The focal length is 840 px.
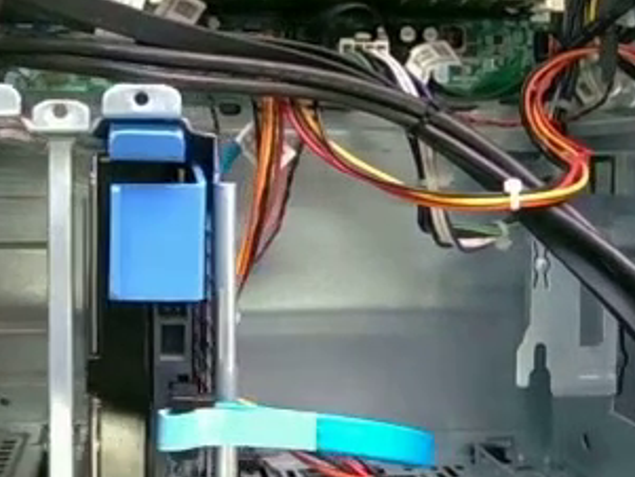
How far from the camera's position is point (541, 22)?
1.148 feet

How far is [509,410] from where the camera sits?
0.377m

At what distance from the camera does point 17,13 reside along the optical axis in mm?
264

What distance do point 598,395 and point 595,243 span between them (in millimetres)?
94

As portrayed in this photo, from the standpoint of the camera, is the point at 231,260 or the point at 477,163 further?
the point at 477,163

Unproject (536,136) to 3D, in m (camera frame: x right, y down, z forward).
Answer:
(0.077, -0.037, 0.309)

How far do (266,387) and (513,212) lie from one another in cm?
13.5

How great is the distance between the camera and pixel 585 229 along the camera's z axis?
264 millimetres

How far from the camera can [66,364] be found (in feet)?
0.605

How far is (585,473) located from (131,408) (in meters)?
0.218

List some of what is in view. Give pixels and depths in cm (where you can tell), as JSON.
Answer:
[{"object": "disk", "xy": [155, 340], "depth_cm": 19.0}, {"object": "flat blue data cable", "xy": [296, 431]}]

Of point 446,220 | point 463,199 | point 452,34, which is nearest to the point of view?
point 463,199

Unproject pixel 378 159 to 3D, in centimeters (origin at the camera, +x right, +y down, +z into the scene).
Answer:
(2.5, -3.4, 35.7)

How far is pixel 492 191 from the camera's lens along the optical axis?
10.83 inches

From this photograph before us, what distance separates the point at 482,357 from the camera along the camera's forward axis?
1.224 feet

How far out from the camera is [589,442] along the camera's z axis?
341 mm

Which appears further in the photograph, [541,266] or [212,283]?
[541,266]

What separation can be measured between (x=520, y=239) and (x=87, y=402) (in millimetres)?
197
